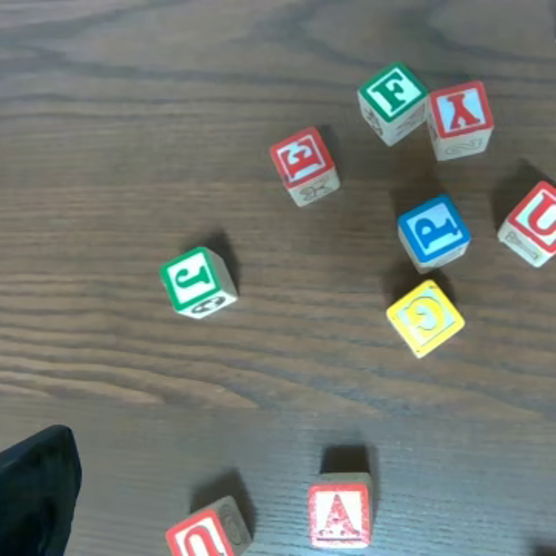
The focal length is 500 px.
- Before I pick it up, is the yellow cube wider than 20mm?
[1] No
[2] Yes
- [2]
